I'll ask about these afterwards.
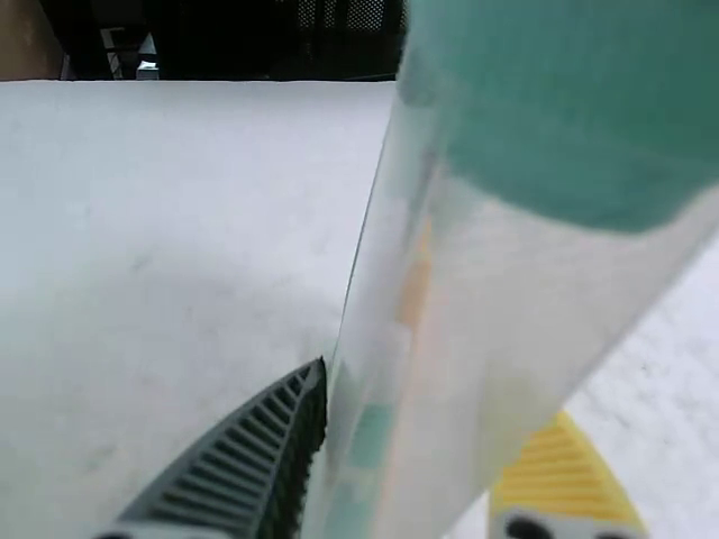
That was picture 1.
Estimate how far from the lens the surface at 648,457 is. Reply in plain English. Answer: Maybe 247 mm.
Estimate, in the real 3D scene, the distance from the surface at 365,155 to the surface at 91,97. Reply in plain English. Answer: Around 213 mm.
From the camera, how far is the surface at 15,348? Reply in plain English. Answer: Depth: 246 mm.
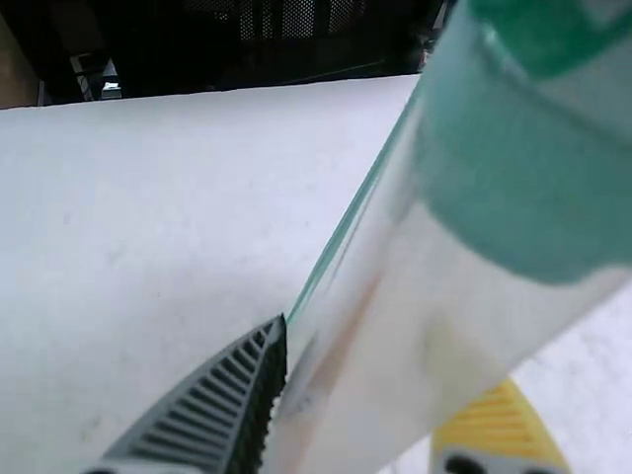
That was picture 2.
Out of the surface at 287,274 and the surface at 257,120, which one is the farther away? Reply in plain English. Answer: That's the surface at 257,120.
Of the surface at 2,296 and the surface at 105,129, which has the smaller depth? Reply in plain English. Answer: The surface at 2,296 is nearer the lens.
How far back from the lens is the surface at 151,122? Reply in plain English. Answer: 400 mm from the camera.
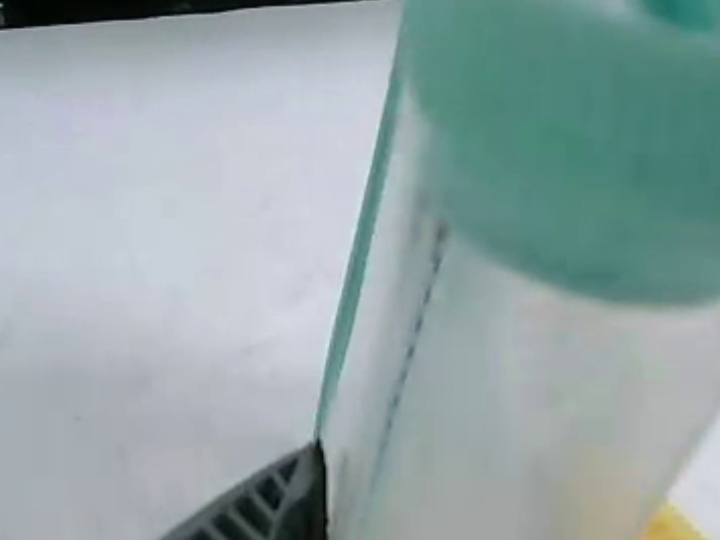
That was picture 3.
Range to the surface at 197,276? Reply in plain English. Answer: Roughly 334 mm from the viewpoint.
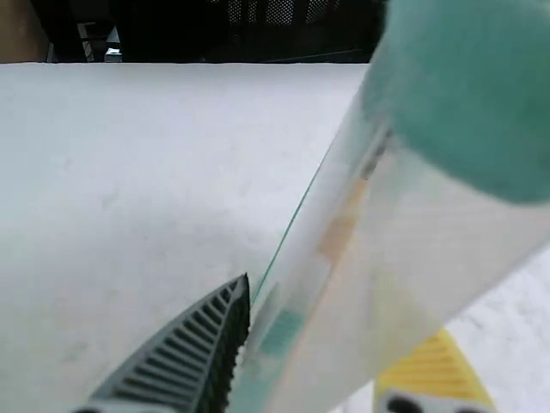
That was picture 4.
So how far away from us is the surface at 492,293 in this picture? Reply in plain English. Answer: It's 277 mm away.
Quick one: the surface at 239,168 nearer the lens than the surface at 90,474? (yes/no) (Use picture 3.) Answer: no
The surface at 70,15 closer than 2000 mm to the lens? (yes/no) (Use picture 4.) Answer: yes
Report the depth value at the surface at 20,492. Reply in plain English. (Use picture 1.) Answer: That's 204 mm.
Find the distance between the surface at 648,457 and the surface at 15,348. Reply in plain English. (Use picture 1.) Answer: Roughly 312 mm.
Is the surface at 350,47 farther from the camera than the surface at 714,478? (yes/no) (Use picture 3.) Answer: yes
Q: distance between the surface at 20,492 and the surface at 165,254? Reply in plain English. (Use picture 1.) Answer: Around 137 mm, point to point.
